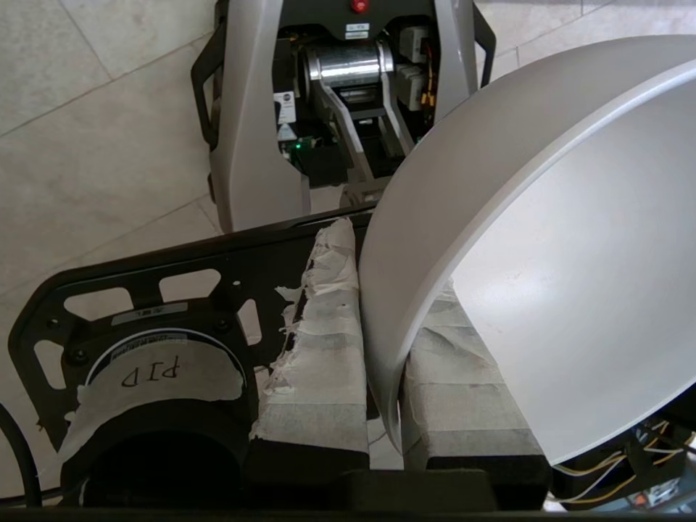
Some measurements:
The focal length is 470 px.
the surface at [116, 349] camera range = 23cm
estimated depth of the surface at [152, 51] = 94cm
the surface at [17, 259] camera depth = 113cm
